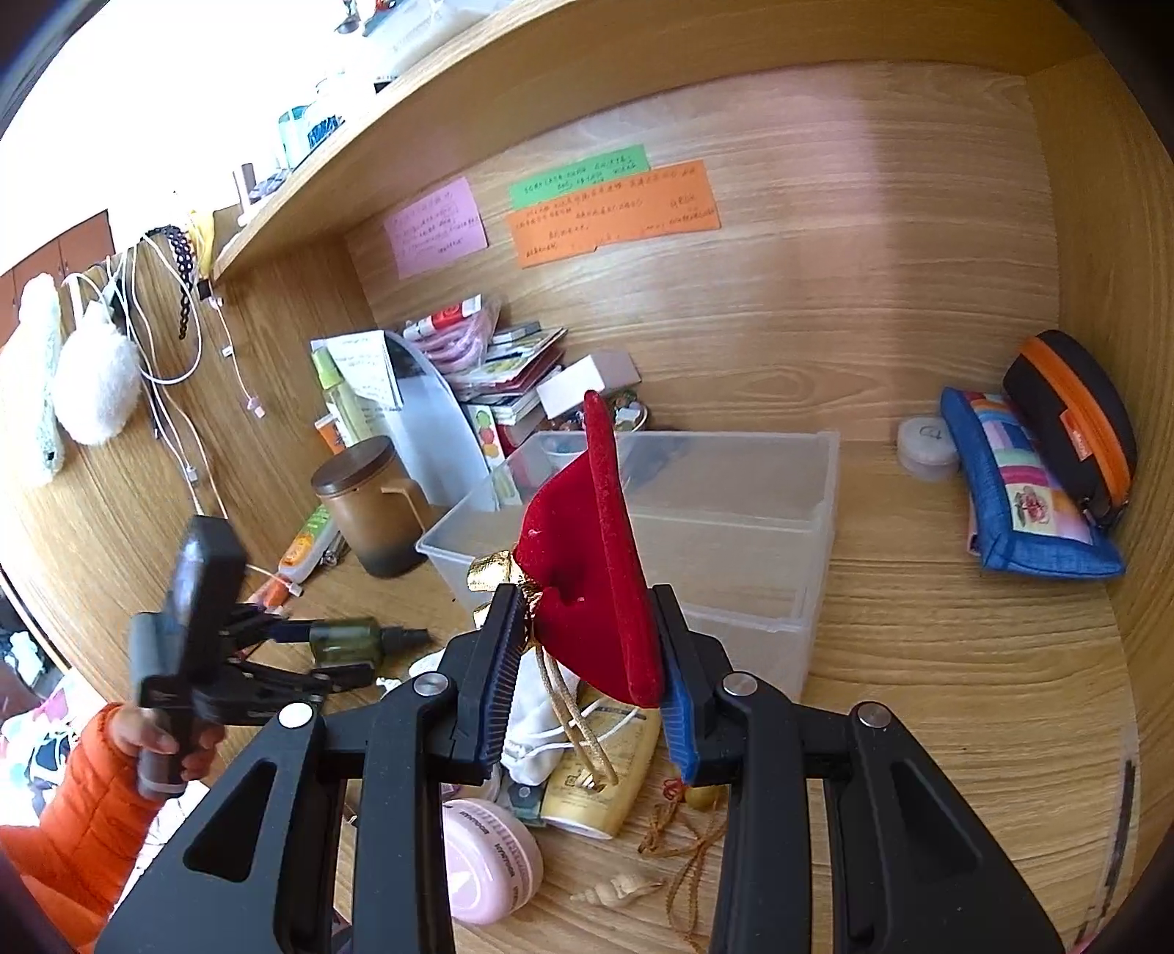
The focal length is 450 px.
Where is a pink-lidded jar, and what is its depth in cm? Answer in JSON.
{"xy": [491, 853], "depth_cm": 13.1}
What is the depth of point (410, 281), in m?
0.498
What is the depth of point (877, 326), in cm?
30.7
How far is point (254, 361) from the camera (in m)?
0.413
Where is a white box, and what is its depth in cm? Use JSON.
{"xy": [601, 372], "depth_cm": 39.0}
